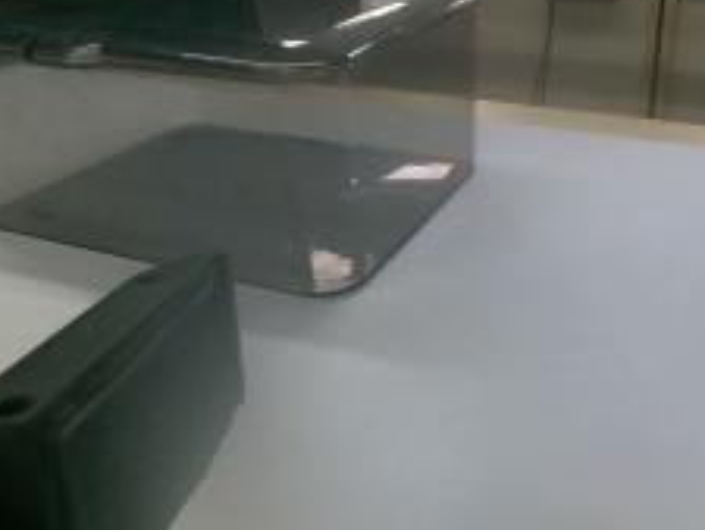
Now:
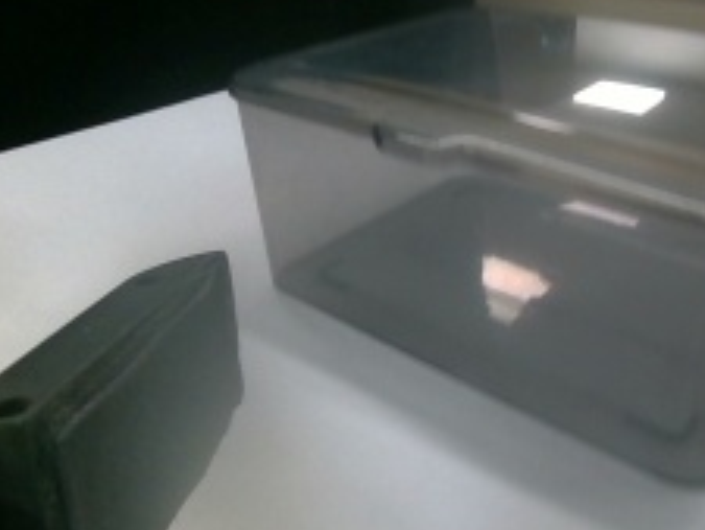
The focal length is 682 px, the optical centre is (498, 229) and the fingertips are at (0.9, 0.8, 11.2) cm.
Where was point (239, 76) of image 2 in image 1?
out of view
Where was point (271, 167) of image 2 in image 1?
out of view
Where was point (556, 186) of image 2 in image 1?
[172, 76]
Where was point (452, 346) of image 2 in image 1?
[142, 241]
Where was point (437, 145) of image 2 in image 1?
[80, 56]
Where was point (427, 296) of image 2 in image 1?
[117, 209]
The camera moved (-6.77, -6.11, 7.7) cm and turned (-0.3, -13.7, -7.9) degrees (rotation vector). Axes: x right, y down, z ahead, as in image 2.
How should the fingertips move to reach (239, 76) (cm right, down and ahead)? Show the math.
In image 1: out of view, so can't triangulate
Estimated depth ≈ 27.8 cm
Right of the camera = (x - centre x) * depth / focal length = (239 - 498) * 27.8 / 682 = -10.6 cm
Down from the camera = (y - centre y) * depth / focal length = (76 - 229) * 27.8 / 682 = -6.2 cm
From the fingertips = (right, down, depth) - fingertips = (-10.6, -6.2, 27.8) - (0.9, 0.8, 11.2) = (-11.5, -7.0, 16.6) cm
Would closing now pinch that exact spot? no
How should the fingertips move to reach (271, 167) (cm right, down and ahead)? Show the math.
In image 1: out of view, so can't triangulate
Estimated depth ≈ 28.6 cm
Right of the camera = (x - centre x) * depth / focal length = (271 - 498) * 28.6 / 682 = -9.5 cm
Down from the camera = (y - centre y) * depth / focal length = (167 - 229) * 28.6 / 682 = -2.6 cm
From the fingertips = (right, down, depth) - fingertips = (-9.5, -2.6, 28.6) - (0.9, 0.8, 11.2) = (-10.4, -3.4, 17.4) cm
Would closing now pinch that exact spot? no
